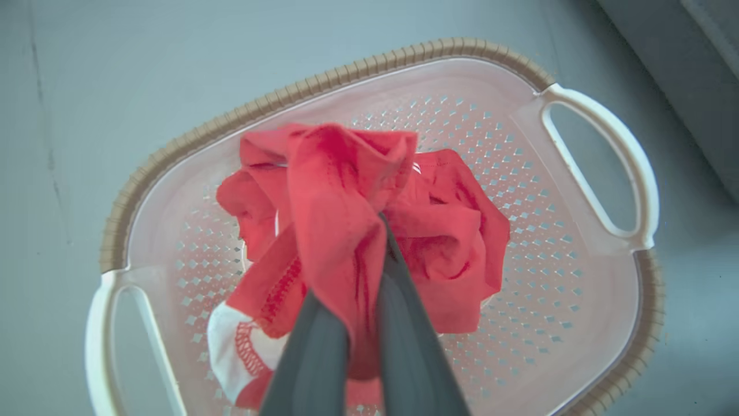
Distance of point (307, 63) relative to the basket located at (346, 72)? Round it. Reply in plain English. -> 22 centimeters
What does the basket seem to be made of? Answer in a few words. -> Perforated plastic
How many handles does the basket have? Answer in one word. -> Two
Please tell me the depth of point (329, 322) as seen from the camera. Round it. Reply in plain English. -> 6 centimeters, roughly.
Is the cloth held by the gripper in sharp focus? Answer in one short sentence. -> No, the held cloth looks somewhat blurry.
